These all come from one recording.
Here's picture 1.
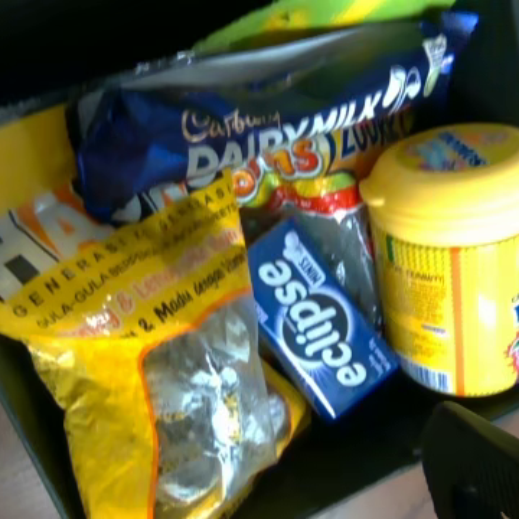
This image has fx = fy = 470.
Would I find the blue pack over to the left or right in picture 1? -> right
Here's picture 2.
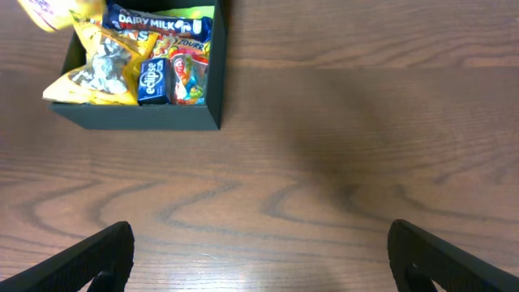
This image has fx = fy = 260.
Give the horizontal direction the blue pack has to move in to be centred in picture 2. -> right
